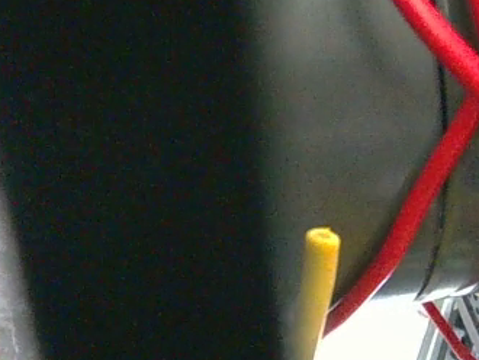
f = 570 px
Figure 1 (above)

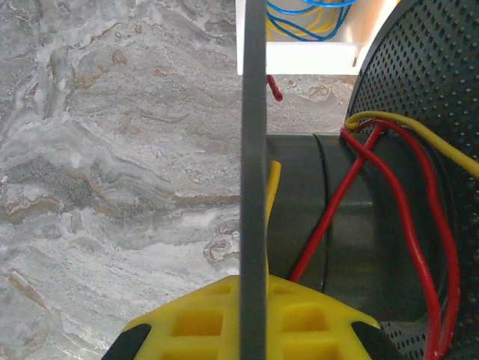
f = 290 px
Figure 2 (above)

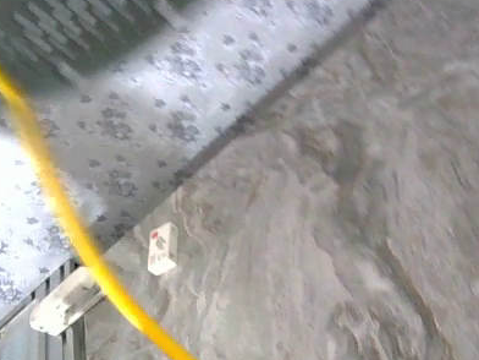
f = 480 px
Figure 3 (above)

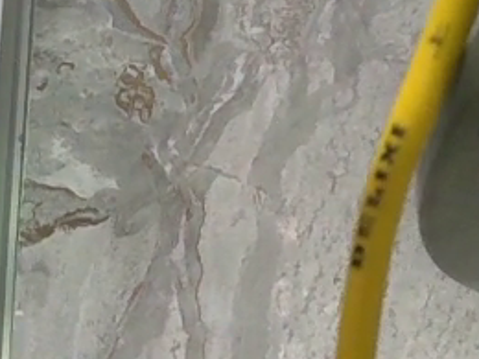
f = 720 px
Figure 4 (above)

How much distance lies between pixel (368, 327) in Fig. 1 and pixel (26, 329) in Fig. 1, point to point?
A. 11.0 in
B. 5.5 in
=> A. 11.0 in
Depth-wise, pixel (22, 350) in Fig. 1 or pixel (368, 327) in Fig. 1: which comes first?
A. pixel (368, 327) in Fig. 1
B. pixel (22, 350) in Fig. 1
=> B. pixel (22, 350) in Fig. 1
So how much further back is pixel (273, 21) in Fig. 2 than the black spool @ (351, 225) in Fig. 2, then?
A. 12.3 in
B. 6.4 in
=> B. 6.4 in
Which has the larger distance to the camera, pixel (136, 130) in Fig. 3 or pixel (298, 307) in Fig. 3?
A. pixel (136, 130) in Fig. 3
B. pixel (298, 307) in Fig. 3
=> A. pixel (136, 130) in Fig. 3
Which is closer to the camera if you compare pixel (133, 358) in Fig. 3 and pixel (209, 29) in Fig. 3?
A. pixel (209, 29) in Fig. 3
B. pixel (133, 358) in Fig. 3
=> B. pixel (133, 358) in Fig. 3
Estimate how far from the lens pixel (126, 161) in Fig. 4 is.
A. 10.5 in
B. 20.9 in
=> A. 10.5 in
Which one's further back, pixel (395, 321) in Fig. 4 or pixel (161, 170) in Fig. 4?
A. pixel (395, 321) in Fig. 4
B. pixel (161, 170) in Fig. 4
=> B. pixel (161, 170) in Fig. 4
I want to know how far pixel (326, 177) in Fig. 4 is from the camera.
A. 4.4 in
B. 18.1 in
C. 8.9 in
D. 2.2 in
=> C. 8.9 in
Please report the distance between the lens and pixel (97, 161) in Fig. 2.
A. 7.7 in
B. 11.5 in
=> B. 11.5 in
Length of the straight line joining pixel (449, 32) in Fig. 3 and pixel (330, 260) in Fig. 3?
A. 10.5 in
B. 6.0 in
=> A. 10.5 in
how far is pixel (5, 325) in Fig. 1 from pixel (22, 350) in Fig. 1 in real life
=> 0.8 in
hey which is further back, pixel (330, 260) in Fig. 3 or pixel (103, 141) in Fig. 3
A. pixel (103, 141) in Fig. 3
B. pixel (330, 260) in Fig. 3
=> A. pixel (103, 141) in Fig. 3
